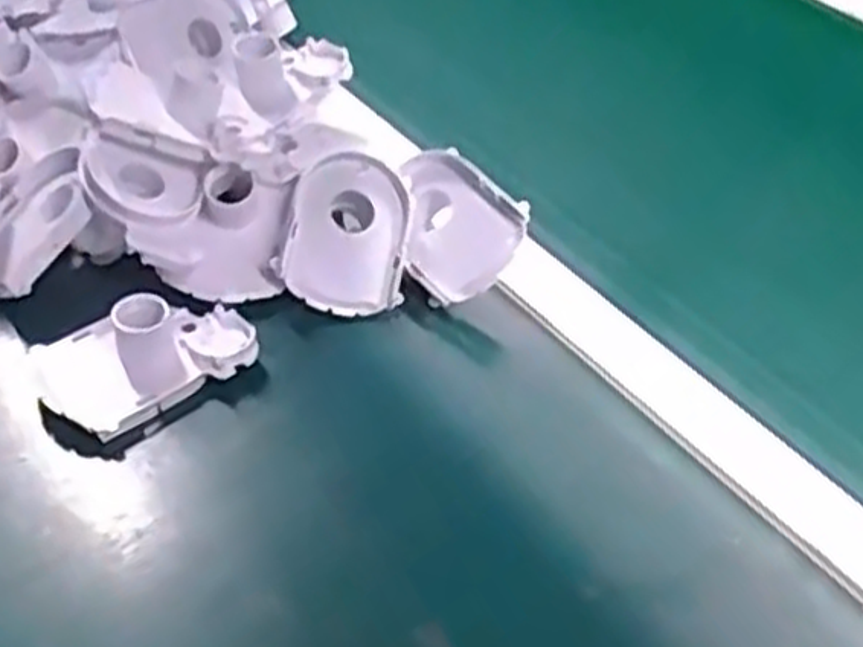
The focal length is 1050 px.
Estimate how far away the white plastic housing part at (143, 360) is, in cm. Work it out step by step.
Opposite edges: (49, 413), (235, 309)
True span ~ 10.3 cm
Span in the image = sqrt((235 - 49)**2 + (413 - 309)**2) = 213 px
Distance from the camera = focal length * true span / span in the image = 1050 * 10.3 / 213 = 50.8 cm
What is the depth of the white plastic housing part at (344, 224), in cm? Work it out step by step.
Opposite edges: (344, 151), (344, 318)
True span ~ 8.9 cm
Span in the image = 318 - 151 = 167 px
Distance from the camera = focal length * true span / span in the image = 1050 * 8.9 / 167 = 56.0 cm
